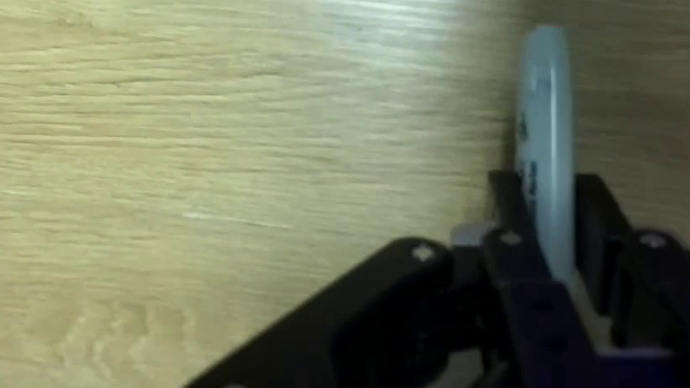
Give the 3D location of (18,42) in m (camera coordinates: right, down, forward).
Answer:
(-0.131, -0.062, 0.265)

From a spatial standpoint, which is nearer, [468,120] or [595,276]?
[595,276]

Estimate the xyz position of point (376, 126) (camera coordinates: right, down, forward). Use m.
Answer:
(0.013, -0.027, 0.249)

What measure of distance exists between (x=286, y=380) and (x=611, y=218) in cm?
8.4

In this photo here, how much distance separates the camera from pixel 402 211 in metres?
0.252

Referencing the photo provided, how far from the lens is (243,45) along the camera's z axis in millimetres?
252

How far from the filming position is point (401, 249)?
120mm

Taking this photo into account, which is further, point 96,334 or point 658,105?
point 96,334

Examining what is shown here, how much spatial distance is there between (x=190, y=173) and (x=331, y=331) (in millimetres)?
178

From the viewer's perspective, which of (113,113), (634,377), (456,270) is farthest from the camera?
(113,113)

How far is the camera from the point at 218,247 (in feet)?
0.871

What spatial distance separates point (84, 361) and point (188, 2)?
0.156 meters

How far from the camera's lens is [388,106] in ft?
0.811

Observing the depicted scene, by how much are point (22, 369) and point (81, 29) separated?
145mm

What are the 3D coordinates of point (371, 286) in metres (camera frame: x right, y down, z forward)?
(0.005, 0.016, 0.110)

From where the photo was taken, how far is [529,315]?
0.093 meters

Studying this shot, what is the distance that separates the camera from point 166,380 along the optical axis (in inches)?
10.84

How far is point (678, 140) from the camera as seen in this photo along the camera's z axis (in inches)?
9.14

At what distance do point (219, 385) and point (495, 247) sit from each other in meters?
0.059

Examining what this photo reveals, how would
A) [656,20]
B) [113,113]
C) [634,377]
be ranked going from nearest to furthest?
1. [634,377]
2. [656,20]
3. [113,113]

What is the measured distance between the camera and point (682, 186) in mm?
234

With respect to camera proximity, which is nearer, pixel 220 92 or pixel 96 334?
pixel 220 92

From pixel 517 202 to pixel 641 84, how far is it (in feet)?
0.412
